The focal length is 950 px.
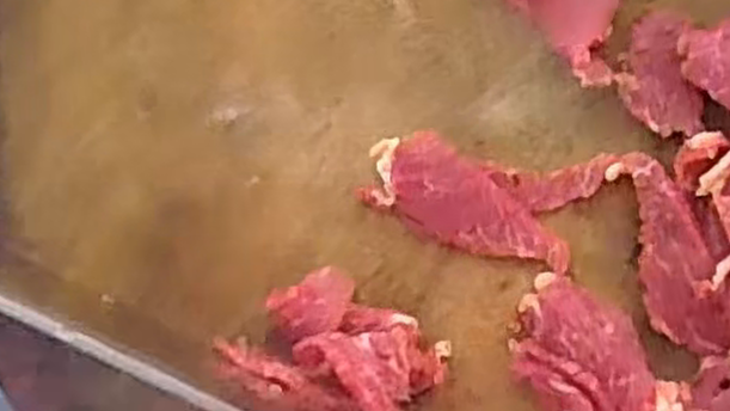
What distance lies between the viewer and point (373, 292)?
0.334 metres

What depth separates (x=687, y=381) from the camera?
30.3 cm

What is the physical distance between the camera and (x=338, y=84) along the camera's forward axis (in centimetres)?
33.7

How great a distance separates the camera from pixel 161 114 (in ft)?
1.136

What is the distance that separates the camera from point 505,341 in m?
0.319

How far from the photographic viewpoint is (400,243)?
331mm

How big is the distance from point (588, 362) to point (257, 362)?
0.346ft

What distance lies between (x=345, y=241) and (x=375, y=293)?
2.1 cm

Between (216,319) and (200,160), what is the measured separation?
55mm

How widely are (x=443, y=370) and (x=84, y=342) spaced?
0.124 m

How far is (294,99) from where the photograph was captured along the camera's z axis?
0.340 meters

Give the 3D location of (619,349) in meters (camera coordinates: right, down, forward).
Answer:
(0.084, 0.048, 0.306)

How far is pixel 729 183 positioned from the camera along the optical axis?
0.956ft

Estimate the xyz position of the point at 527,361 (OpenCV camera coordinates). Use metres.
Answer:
(0.054, 0.052, 0.313)

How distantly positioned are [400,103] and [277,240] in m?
0.064

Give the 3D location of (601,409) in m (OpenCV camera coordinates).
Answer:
(0.077, 0.067, 0.303)

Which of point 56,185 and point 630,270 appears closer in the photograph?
point 630,270

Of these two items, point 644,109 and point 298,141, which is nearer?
point 644,109

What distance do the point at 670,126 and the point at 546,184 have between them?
4.6 cm

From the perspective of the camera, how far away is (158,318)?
0.342 meters
